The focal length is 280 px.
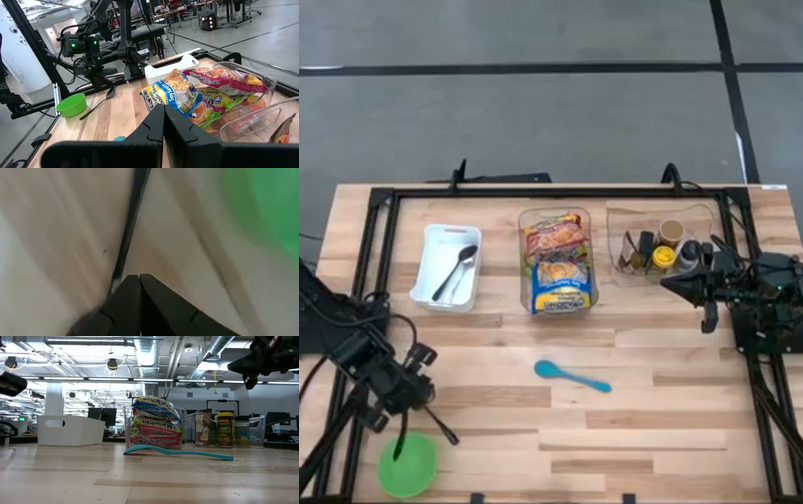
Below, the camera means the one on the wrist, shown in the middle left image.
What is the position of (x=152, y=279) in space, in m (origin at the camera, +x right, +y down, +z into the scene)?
(0.001, 0.010, 0.104)

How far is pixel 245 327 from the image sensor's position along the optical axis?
0.603ft

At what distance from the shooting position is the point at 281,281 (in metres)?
0.187

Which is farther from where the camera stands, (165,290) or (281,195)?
(281,195)

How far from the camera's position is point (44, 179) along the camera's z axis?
0.478ft

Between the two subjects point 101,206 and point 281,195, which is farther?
point 281,195

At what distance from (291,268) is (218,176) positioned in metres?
0.075

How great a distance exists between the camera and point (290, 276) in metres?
0.188

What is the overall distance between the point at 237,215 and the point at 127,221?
0.065m

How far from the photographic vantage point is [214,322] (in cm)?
7.1

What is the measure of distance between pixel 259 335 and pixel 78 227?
13.0 cm

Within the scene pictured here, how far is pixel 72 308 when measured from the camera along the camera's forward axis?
0.511 ft

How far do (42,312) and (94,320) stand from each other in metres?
0.096

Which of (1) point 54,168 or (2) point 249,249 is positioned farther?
(2) point 249,249

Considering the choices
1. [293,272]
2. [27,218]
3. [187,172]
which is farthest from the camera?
[293,272]

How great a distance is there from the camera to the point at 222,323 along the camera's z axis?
180 millimetres

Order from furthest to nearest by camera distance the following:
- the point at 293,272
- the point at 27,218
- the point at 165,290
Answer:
1. the point at 293,272
2. the point at 27,218
3. the point at 165,290

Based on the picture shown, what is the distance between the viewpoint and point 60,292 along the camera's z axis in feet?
0.503

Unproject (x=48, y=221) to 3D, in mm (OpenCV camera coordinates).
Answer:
(-55, -17, 148)

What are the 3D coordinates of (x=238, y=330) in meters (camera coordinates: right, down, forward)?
(0.054, 0.048, 0.183)

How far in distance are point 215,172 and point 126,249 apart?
0.069m

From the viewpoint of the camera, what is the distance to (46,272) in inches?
5.92

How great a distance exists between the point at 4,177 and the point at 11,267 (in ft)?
0.158
